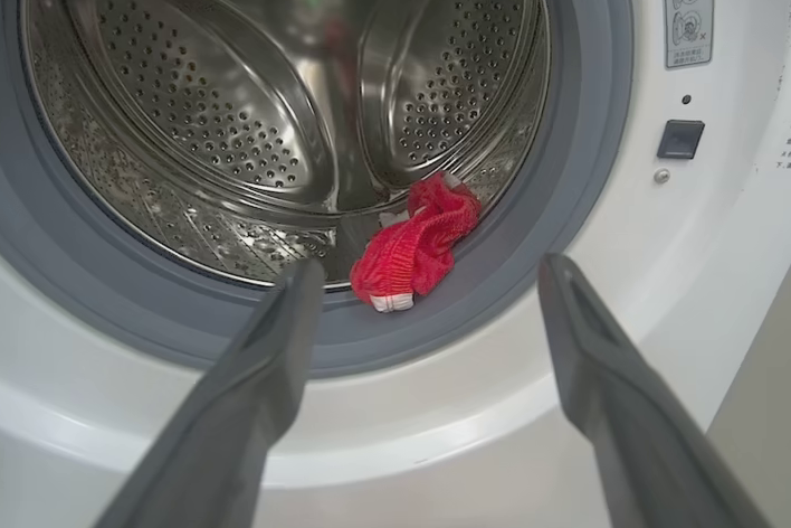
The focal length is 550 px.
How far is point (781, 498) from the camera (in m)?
0.662
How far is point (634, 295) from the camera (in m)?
0.356
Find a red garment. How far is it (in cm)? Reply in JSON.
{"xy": [400, 270], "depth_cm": 34.6}
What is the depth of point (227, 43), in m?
0.590
